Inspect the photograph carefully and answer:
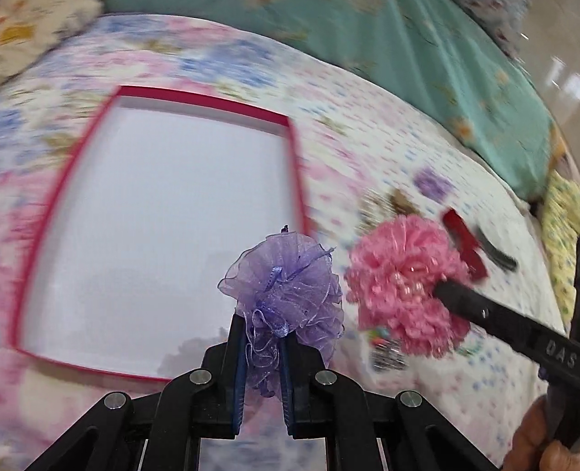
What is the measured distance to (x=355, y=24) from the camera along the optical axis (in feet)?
1.35

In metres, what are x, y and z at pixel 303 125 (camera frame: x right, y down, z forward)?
(0.022, -0.156, 0.378)

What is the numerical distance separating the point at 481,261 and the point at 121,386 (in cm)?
45.4

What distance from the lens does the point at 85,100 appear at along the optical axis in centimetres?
24.6

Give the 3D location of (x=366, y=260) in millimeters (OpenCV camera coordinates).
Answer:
(46, 15, 165)

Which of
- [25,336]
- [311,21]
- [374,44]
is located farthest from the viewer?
[374,44]

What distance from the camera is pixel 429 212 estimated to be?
40.2 centimetres

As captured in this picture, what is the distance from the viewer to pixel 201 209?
236 mm

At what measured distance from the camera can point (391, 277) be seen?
6.31 inches

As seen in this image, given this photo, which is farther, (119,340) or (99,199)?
(99,199)

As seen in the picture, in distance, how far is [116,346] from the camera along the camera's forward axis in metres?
0.15

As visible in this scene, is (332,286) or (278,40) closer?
(332,286)

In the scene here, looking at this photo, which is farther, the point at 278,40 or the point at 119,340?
the point at 278,40

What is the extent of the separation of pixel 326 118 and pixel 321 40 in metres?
0.18

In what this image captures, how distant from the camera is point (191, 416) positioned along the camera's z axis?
0.197ft

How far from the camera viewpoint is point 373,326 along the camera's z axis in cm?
15.6

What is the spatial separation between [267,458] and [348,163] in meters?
0.36

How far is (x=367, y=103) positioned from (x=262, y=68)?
21.2 cm

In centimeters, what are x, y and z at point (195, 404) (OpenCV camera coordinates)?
(-2.6, 4.8, 6.6)

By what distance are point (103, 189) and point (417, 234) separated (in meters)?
0.25

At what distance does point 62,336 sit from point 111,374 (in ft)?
0.16

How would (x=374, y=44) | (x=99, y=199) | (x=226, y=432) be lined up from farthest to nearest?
(x=374, y=44), (x=99, y=199), (x=226, y=432)

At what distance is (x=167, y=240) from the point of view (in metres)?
0.21
